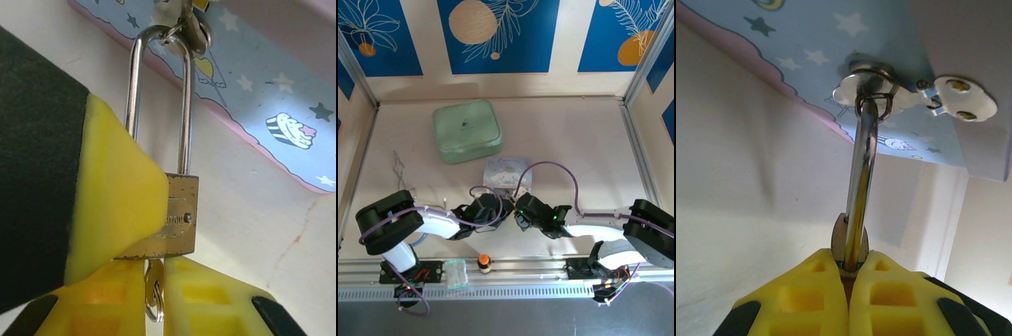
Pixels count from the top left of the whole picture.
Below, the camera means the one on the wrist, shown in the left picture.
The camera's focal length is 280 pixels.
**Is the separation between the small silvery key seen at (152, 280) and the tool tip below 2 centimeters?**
Yes.

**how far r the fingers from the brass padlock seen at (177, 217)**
0.023 meters.

